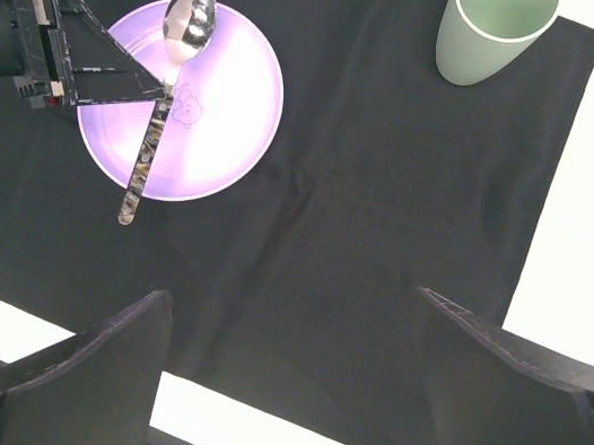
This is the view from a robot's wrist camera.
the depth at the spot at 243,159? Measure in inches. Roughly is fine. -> 17 in
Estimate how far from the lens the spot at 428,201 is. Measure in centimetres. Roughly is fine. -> 42 cm
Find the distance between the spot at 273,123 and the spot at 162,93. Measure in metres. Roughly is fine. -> 0.10 m
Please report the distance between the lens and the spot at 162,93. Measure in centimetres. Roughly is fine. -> 37 cm
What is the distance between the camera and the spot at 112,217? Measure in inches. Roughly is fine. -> 17 in
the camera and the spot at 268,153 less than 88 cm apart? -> yes
